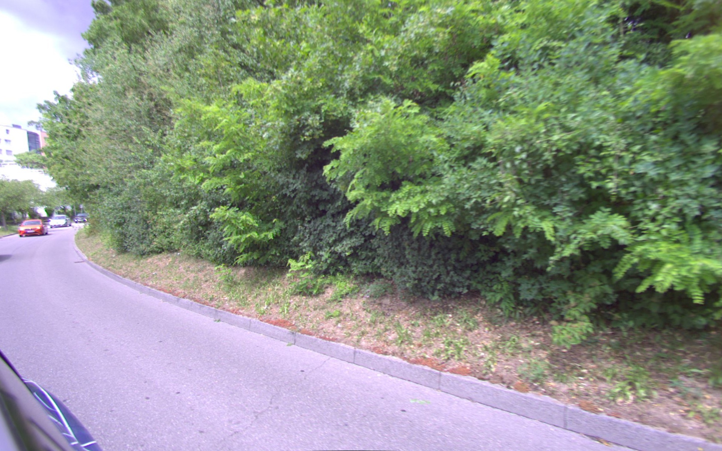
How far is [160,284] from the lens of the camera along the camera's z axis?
8035mm

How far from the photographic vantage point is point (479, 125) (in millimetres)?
3282

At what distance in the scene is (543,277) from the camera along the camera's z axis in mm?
3499

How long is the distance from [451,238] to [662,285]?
184 cm

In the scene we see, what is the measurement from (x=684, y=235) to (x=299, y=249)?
4716 millimetres

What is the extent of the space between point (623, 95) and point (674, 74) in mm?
363

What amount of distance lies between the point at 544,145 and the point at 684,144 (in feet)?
2.68

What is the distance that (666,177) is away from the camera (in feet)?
8.25

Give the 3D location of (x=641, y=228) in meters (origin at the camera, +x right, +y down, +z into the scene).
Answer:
(1.82, 0.03, 2.39)

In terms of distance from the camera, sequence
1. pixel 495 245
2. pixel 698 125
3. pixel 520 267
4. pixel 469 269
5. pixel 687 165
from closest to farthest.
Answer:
pixel 687 165 < pixel 698 125 < pixel 520 267 < pixel 495 245 < pixel 469 269

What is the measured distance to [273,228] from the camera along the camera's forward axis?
633 centimetres

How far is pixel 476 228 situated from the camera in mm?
3721

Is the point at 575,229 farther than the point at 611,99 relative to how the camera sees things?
Yes

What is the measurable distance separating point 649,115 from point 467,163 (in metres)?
1.38

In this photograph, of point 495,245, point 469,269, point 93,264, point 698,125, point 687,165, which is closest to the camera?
point 687,165

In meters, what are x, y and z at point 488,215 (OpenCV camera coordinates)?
(1.21, -0.07, 3.42)

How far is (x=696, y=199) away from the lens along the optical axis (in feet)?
8.06

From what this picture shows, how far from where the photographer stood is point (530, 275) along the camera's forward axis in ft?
11.6

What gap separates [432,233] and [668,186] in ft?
7.30

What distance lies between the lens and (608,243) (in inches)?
117

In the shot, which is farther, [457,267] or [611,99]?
[457,267]

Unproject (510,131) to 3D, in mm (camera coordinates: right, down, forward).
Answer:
(1284, -749, 3113)

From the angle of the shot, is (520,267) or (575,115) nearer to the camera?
(575,115)
